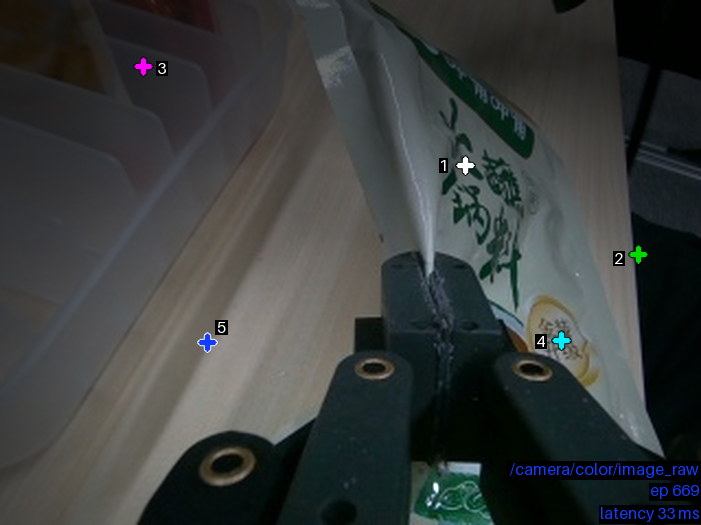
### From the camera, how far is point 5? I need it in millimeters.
Approximately 187 mm

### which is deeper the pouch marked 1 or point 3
Point 3

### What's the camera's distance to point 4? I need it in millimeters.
Approximately 139 mm

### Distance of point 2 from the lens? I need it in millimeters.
Approximately 318 mm

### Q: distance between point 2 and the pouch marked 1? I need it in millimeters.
Approximately 250 mm

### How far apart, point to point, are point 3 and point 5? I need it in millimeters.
Approximately 111 mm

